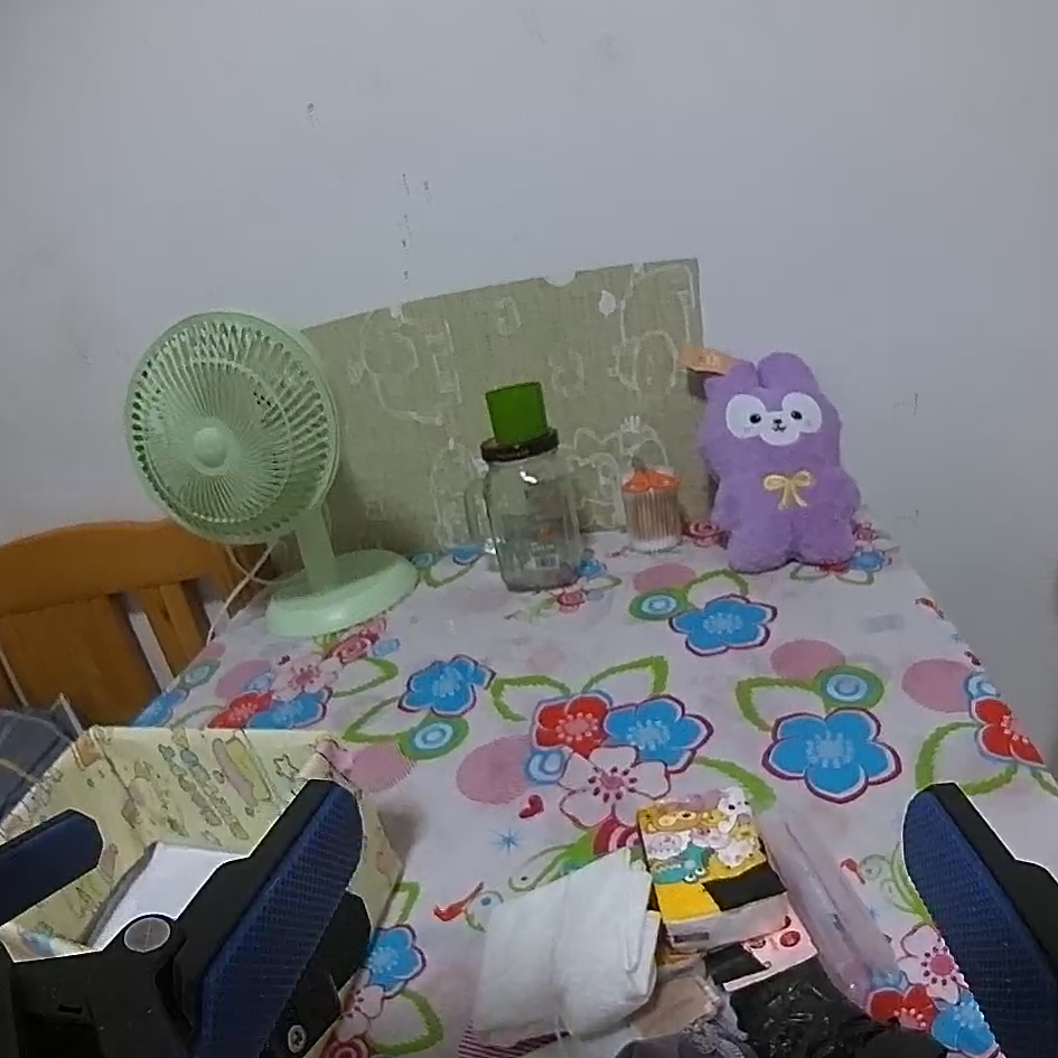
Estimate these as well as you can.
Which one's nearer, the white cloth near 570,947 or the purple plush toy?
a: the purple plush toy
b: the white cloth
b: the white cloth

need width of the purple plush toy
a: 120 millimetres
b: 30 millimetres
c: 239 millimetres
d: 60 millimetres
a: 120 millimetres

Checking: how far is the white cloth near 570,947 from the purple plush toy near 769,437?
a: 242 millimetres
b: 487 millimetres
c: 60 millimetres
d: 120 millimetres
b: 487 millimetres

